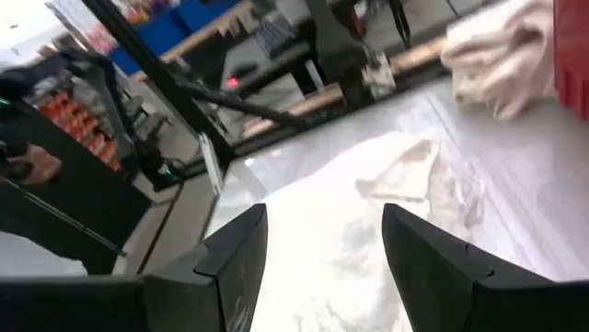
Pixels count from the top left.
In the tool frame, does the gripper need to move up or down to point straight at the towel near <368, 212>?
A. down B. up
A. down
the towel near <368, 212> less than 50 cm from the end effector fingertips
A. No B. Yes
B. Yes
